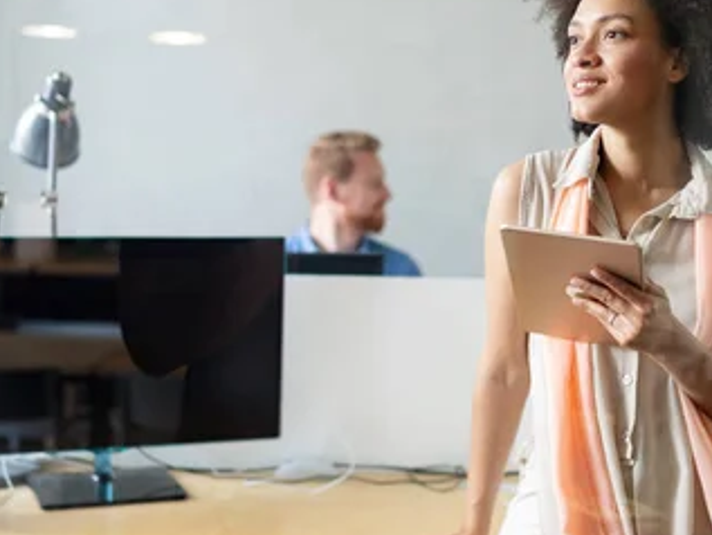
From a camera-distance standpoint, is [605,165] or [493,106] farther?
[493,106]

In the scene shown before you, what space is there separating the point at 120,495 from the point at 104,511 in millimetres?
56

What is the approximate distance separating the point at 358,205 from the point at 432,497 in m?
0.58

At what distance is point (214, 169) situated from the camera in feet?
7.09

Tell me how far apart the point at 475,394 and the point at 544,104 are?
1.38 ft

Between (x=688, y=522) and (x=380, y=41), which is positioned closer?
(x=688, y=522)

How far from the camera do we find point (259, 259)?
1.94m

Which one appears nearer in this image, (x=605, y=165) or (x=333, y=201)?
(x=605, y=165)

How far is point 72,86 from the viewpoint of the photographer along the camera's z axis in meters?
2.24

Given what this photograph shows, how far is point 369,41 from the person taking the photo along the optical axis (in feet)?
6.84

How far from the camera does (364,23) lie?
6.77ft

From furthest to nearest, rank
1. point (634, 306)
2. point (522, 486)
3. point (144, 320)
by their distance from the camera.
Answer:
point (144, 320) > point (522, 486) > point (634, 306)

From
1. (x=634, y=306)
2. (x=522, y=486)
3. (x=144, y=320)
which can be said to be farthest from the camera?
(x=144, y=320)

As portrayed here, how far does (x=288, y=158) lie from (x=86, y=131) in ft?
1.31

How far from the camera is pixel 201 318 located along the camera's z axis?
1.92 m

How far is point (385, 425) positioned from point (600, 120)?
2.77 feet

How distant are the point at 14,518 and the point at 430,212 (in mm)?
867

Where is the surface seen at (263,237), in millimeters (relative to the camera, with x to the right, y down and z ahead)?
(-162, -53, 1974)

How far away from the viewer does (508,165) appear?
157 centimetres

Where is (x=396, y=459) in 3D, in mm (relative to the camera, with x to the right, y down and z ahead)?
(72, 343, 1989)

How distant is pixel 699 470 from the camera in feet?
4.38

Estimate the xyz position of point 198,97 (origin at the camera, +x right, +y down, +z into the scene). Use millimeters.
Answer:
(-310, -335, 2209)

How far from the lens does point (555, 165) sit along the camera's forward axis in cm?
138
